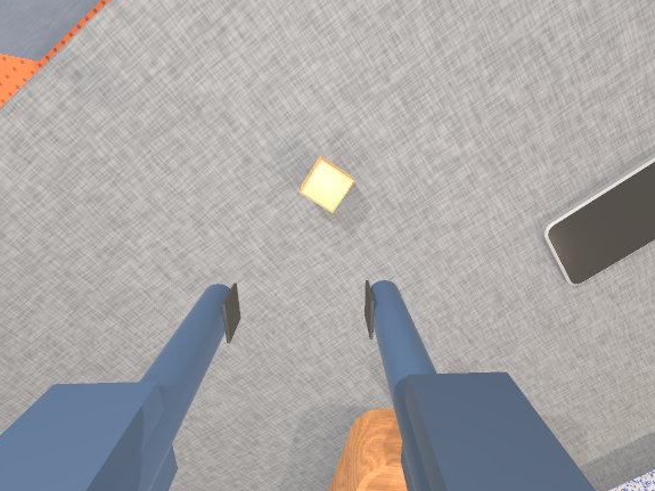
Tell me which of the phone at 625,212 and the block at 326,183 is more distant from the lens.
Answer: The phone
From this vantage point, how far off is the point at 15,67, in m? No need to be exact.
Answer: 0.81 meters
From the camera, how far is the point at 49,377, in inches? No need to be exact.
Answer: 12 inches
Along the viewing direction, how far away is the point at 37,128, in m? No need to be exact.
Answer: 0.23 meters
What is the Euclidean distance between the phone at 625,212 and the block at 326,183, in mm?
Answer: 248 millimeters
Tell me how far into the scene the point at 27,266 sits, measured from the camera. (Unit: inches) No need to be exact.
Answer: 11 inches
